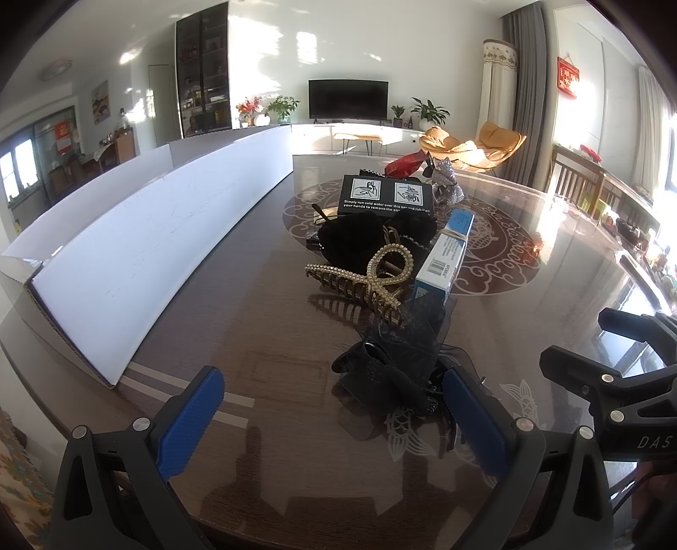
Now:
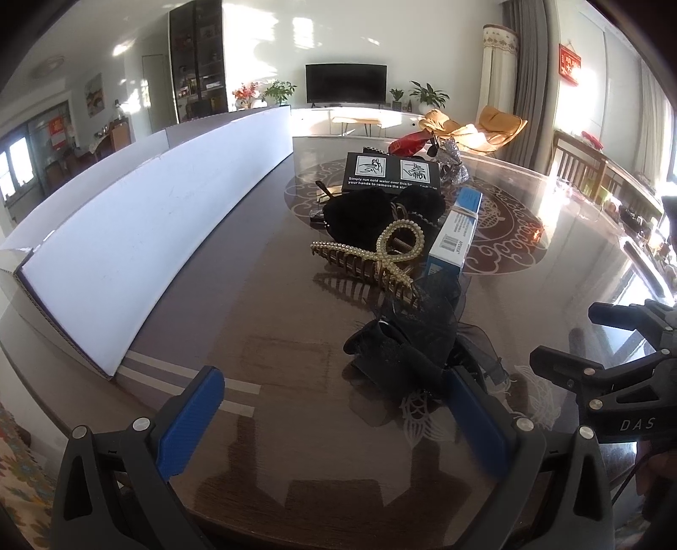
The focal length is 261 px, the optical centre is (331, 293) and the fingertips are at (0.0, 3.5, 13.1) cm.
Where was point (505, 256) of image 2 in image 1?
[496, 276]
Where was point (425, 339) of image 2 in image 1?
[409, 360]
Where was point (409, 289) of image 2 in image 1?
[396, 311]
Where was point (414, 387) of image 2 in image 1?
[398, 404]
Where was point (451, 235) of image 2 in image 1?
[439, 259]
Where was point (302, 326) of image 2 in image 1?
[295, 344]
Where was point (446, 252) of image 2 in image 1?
[433, 276]
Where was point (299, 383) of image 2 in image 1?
[290, 398]
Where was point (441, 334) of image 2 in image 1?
[426, 355]
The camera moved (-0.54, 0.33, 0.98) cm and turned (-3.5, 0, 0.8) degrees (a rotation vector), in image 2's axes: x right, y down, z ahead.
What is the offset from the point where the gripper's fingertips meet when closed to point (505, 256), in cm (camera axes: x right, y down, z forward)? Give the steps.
In image 1: (496, 276)
Lens distortion: too large to triangulate
Depth ≈ 21.6 cm
Right of the camera ≈ 17.3 cm
Down from the camera ≈ -3.7 cm
Offset = (right, down, depth) - fingertips = (17.3, -3.7, 21.6) - (0.0, 3.5, 13.1) = (17.3, -7.2, 8.5) cm
Between the fingers? no
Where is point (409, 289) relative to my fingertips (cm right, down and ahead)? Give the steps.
In image 1: (396, 311)
Lens distortion: small
Without the rotation = (396, 311) rotated by (3.5, 0, -0.8) degrees = (396, 294)
Disparity in x = 396 - 409 = -13 px
Pixels from centre = 396 - 331 = 65 px
Depth = (focal length * move right - pixels from centre * move ahead) / disparity = (261 * (-0.54) - 65 * 0.98) / (-13) = (-140.94 - 63.7) / (-13) = -204.64 / (-13) = 15.7 cm
Right of the camera ≈ 4.9 cm
Down from the camera ≈ -0.3 cm
Offset = (right, down, depth) - fingertips = (4.9, -0.3, 15.7) - (0.0, 3.5, 13.1) = (4.9, -3.8, 2.6) cm
Between the fingers? no
